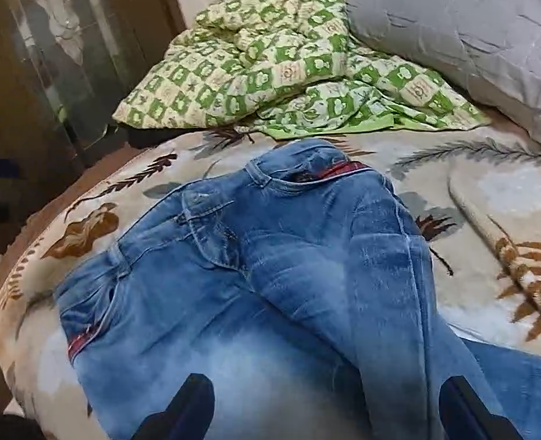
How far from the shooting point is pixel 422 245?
207mm

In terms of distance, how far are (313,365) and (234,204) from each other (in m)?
0.182

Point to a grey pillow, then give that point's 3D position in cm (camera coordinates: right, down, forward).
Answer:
[519, 39], at (29.6, -24.8, 33.0)

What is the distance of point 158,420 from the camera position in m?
0.081

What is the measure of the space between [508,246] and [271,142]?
366 mm

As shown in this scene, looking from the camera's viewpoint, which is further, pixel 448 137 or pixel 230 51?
pixel 230 51

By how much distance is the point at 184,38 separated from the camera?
780 mm

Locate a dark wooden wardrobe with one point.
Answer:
[25, 16]

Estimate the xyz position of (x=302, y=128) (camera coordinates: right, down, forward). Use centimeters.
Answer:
(4.4, -13.6, 51.6)

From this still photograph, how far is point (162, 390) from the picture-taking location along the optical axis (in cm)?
22.3

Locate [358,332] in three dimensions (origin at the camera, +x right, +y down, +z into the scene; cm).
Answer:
(4.8, 6.2, 18.8)

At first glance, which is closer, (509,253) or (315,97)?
(509,253)

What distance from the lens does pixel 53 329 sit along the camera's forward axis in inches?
13.28

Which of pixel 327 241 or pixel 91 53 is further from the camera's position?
pixel 91 53

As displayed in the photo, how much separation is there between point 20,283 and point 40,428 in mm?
278

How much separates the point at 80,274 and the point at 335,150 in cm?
28.2

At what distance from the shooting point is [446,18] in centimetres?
40.4

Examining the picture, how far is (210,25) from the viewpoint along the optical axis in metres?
0.694

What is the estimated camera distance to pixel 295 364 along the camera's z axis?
207 mm
